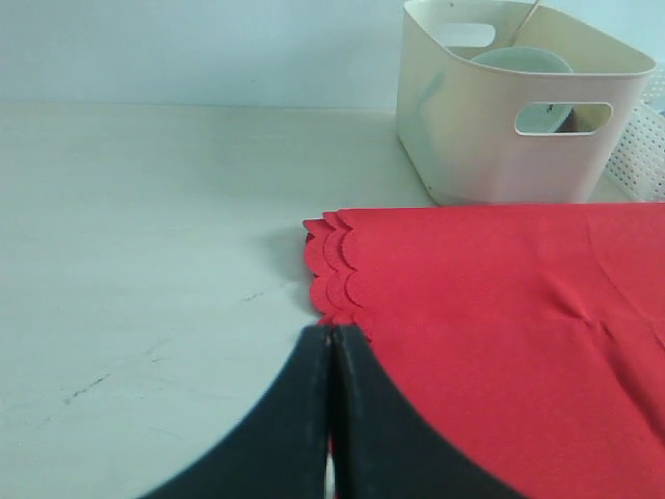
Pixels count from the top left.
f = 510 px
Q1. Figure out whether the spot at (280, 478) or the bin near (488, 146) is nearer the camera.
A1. The spot at (280, 478)

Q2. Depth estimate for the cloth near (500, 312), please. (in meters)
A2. 0.370 meters

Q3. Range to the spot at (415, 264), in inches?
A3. 15.7 inches

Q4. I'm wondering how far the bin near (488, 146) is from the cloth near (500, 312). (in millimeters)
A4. 138 millimeters

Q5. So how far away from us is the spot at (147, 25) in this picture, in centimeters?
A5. 59.0 centimeters

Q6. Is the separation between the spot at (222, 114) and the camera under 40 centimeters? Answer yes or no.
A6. No

